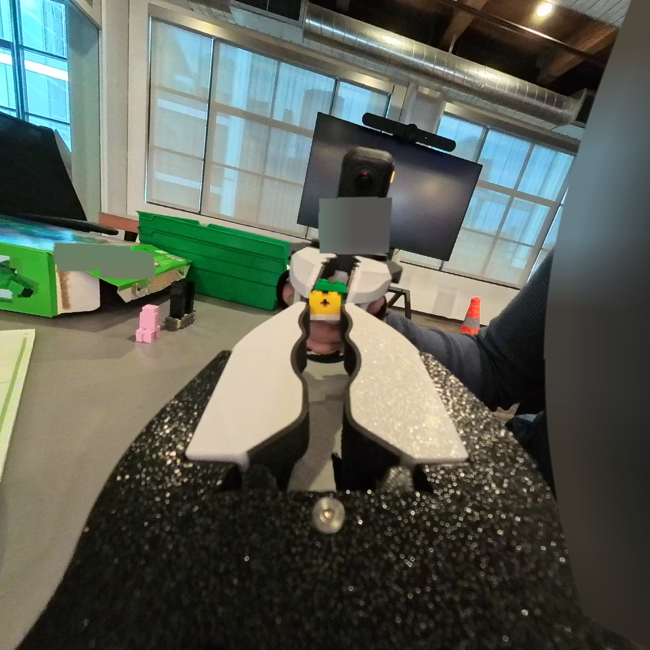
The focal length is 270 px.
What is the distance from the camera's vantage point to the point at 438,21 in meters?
3.02

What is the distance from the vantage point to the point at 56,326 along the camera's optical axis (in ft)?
1.00

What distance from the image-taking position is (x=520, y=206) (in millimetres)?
4193

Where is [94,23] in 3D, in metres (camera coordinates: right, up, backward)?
(-2.363, 3.102, -2.804)

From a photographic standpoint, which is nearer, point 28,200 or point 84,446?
point 84,446

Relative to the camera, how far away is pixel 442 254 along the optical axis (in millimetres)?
2943

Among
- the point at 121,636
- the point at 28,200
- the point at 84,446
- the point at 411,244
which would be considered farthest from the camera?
the point at 411,244

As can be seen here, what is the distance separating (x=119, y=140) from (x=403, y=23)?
3.59m

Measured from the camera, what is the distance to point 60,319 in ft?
1.05

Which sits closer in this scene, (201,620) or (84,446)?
(201,620)

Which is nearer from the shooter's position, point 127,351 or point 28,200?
point 127,351

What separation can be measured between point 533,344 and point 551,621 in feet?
1.18

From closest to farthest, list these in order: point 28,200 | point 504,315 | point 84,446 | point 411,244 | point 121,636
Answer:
point 121,636 < point 84,446 < point 504,315 < point 28,200 < point 411,244

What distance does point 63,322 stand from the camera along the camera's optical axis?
12.34 inches

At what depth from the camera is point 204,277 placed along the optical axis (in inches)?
20.62

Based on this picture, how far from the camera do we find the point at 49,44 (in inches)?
124.84

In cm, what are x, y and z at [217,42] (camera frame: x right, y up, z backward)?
(-131.3, 345.9, -333.9)

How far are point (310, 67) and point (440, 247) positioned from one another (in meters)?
2.84

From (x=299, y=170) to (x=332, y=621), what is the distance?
4.42 meters

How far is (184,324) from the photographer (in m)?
0.38

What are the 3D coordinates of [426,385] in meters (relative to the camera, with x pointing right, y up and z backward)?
(0.031, -0.018, -0.082)

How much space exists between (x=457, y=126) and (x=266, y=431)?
5066mm

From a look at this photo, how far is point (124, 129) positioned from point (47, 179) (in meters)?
3.27
